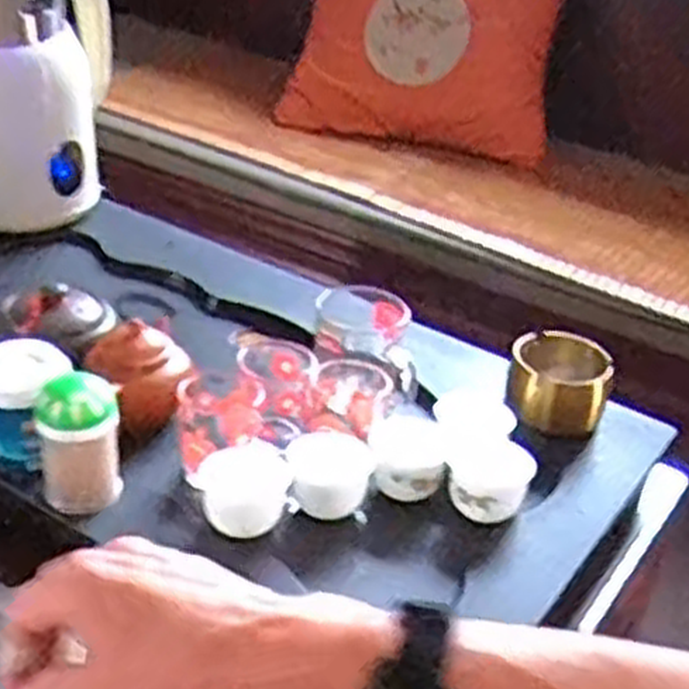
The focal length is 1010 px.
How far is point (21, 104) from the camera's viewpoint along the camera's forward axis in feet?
3.096

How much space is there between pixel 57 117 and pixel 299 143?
0.808 meters

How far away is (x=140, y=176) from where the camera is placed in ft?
5.539

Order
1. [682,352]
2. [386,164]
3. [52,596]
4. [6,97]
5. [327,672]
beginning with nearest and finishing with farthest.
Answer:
[327,672] < [52,596] < [6,97] < [682,352] < [386,164]

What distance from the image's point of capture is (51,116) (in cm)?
96.1

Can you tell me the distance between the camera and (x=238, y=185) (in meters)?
1.625

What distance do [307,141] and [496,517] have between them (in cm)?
117.7

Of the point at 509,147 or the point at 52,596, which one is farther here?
the point at 509,147

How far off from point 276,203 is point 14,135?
688mm

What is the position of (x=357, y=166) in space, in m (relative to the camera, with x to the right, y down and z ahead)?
(0.021, -0.287, 1.647)

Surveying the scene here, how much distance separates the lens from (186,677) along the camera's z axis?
40.1cm

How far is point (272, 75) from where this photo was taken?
1908 mm

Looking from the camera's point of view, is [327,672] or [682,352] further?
[682,352]

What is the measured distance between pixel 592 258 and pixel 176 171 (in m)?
0.675

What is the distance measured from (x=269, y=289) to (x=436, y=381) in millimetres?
188

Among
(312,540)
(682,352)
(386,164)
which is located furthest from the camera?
(386,164)

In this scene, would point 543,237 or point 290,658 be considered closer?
point 290,658

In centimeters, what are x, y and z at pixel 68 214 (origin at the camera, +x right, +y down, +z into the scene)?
(-26.4, -12.4, 98.3)

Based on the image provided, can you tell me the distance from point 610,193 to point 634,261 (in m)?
0.683

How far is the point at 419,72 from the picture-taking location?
5.721 feet

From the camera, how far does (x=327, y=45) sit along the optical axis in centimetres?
180.4

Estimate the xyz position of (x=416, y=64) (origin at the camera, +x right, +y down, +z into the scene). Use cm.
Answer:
(12.3, -47.9, 174.0)

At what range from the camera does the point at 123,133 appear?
165.9 centimetres
